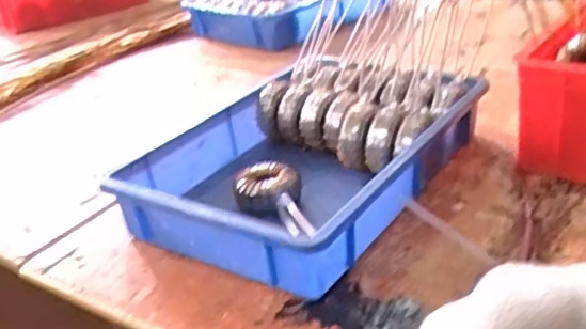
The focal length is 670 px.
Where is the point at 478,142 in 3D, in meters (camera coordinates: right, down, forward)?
(0.243, -0.029, 0.869)

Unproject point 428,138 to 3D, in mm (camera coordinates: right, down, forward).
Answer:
(149, -29, 731)

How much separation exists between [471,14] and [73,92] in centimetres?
76.8

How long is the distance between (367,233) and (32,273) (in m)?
0.369

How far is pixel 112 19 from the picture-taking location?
1.621m

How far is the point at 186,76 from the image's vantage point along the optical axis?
122.1cm

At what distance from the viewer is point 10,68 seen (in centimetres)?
141.4

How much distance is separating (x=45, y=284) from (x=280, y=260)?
0.277 m

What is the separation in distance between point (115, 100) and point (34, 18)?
682mm

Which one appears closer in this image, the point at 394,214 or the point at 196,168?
the point at 394,214

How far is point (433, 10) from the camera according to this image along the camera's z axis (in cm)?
129.7

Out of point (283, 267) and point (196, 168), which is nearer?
point (283, 267)

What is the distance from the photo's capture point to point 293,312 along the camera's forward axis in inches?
24.87

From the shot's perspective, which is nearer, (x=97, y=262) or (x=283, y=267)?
(x=283, y=267)

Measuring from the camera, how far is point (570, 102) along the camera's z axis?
2.348 ft

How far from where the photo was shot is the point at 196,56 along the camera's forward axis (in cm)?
133.6

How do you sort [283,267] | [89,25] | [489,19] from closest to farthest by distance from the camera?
[283,267] < [489,19] < [89,25]

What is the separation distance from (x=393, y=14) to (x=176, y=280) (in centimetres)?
77.3

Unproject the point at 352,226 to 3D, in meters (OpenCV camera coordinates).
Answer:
(0.056, 0.059, 0.625)

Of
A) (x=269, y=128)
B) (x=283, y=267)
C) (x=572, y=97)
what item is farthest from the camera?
(x=269, y=128)

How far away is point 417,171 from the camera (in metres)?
0.722

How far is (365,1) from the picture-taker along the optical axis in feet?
4.360

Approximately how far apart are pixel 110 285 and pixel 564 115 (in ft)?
1.711
